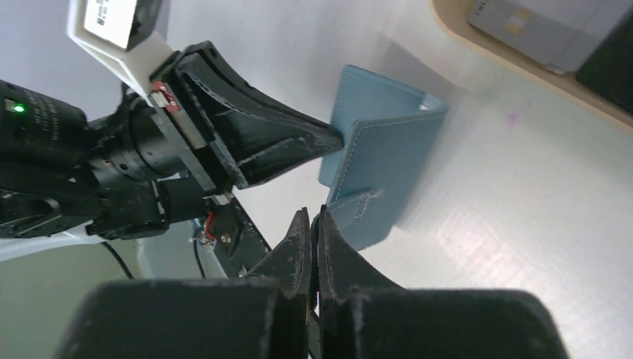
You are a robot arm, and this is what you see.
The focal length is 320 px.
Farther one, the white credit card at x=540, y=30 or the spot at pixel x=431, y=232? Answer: spot at pixel x=431, y=232
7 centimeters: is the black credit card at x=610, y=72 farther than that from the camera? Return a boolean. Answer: true
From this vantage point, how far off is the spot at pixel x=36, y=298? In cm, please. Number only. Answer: 160.2
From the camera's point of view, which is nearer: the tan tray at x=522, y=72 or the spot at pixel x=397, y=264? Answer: tan tray at x=522, y=72
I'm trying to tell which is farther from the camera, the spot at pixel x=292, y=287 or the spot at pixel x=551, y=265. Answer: spot at pixel x=551, y=265
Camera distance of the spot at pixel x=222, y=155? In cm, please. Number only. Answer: 22.8
